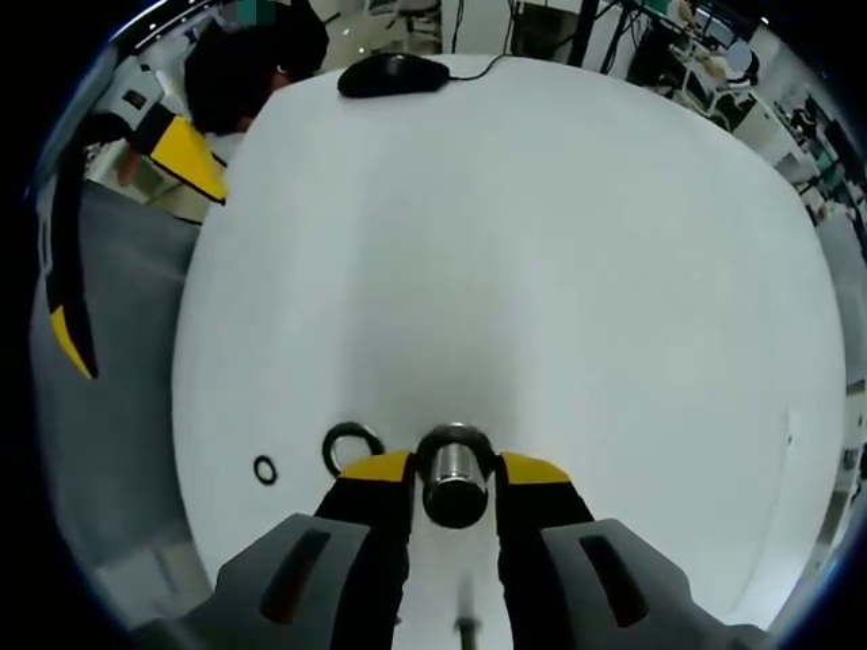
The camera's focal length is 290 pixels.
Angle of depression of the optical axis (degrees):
75
